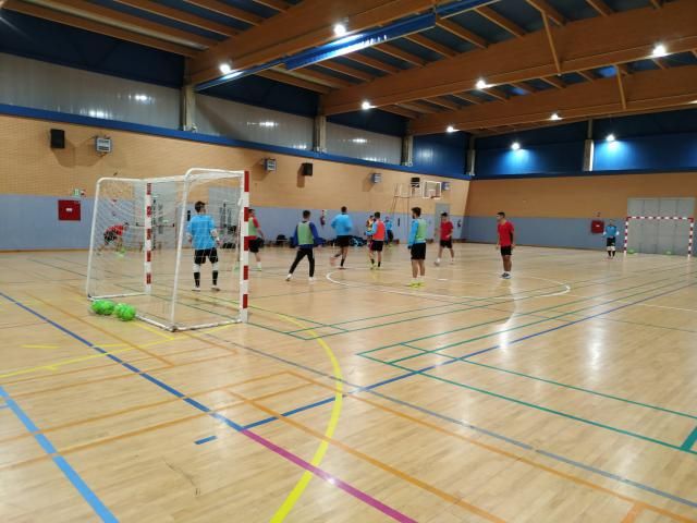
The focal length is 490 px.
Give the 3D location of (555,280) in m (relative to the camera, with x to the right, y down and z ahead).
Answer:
(6.23, 0.57, 14.64)

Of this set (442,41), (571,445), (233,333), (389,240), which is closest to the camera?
(571,445)

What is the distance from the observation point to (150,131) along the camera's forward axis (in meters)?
21.4

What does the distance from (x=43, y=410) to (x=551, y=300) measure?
9.73m

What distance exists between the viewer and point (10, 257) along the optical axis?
55.1 ft

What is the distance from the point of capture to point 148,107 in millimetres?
21766

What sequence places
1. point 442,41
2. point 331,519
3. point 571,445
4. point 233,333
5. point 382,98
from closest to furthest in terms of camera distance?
point 331,519
point 571,445
point 233,333
point 442,41
point 382,98

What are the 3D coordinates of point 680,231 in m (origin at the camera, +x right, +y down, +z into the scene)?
(19.83, -1.79, 29.17)

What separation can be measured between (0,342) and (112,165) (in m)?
16.2

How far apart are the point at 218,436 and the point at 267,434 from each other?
1.22ft

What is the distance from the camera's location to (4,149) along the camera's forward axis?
1803cm

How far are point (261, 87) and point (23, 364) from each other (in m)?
22.7

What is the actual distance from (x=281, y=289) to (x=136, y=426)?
7.46 meters

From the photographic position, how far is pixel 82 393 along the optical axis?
4.53 m

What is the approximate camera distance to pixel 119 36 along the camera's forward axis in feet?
65.1

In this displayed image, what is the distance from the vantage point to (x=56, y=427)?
12.5ft

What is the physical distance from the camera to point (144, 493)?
9.69 feet

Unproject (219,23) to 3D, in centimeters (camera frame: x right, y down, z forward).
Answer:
(-504, -928, 1903)

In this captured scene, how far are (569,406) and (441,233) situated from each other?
1423 centimetres

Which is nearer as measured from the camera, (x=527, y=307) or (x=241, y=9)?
(x=527, y=307)

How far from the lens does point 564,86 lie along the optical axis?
24.8m

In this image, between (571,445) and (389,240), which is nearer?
(571,445)

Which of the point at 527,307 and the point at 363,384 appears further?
the point at 527,307
